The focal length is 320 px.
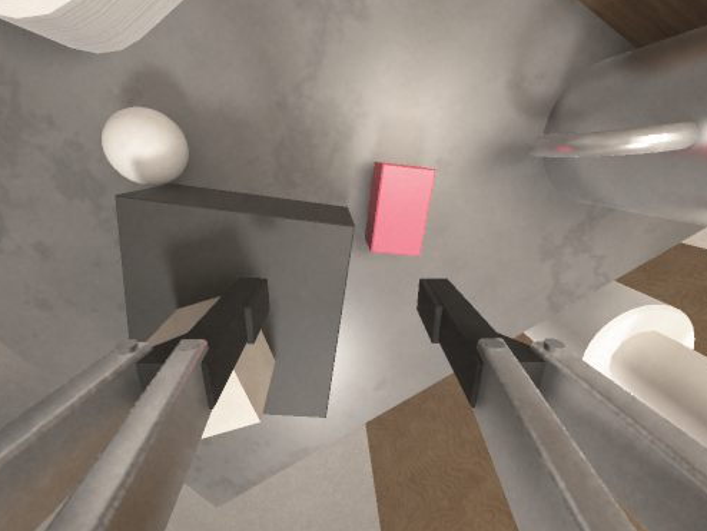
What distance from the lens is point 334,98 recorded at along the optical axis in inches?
7.53

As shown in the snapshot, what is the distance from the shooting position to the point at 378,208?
18.2 cm

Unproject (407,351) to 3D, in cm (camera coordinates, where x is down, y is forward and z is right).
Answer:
(6.8, 25.5, 4.3)

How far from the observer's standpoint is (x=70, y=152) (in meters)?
0.190

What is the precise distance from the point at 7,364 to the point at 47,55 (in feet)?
4.447

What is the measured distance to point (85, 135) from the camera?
7.38 inches

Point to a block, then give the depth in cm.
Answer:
(398, 208), 18.2 cm

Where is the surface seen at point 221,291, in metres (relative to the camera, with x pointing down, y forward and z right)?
(0.013, 0.163, -0.067)

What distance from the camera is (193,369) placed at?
72mm

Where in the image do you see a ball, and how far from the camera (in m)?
(145, 146), 0.158 m

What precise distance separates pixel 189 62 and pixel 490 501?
0.647 metres

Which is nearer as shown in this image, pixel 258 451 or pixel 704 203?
pixel 704 203

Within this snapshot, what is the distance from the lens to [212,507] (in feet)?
4.304

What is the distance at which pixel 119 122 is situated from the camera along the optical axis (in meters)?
0.155

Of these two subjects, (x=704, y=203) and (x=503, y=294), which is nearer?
(x=704, y=203)

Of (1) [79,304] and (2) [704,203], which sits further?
(1) [79,304]

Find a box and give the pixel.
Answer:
(228, 246)

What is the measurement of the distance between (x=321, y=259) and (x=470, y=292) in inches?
5.25

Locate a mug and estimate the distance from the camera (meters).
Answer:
[640, 100], 0.145 meters

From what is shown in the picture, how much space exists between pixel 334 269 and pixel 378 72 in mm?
120

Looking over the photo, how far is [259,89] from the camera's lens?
0.187m
